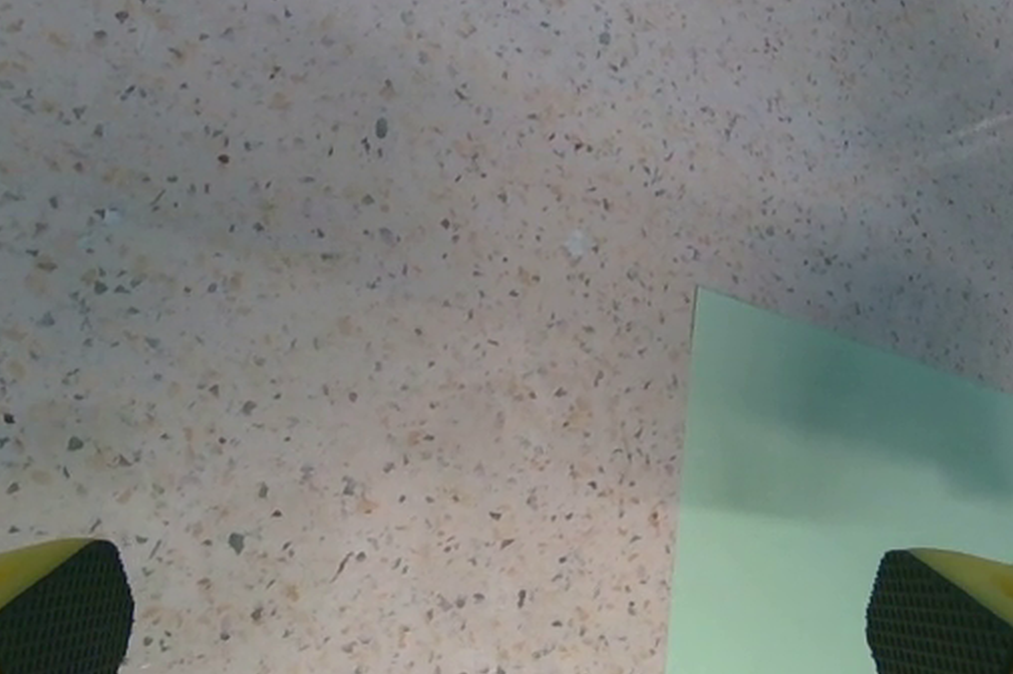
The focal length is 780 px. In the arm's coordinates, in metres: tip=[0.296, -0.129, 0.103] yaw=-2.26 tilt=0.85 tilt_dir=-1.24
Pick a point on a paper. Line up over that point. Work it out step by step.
Paper: pixel (833, 452)
Where the gripper would land: (285, 530)
Error right in the picture: about 0.182 m
Error up in the picture: about 0.019 m
Picture right, in the arm's axes = (cos(yaw), sin(yaw)) = (cos(-2.26), sin(-2.26)) = (-0.636, -0.772)
Picture up, in the arm's axes = (-sin(yaw), cos(yaw)) = (0.772, -0.636)
Move = error right * picture right + error up * picture up = 0.182 * (-0.636, -0.772) + 0.019 * (0.772, -0.636) = (-0.101, -0.153) m
New position = tip + move = (0.296, -0.129) + (-0.101, -0.153) = (0.195, -0.282) m
Length of the move = sqrt((-0.101)^2 + (-0.153)^2) = 0.183 m
Already lined up (within 0.02 m)? 0.183 >= 0.02, so no
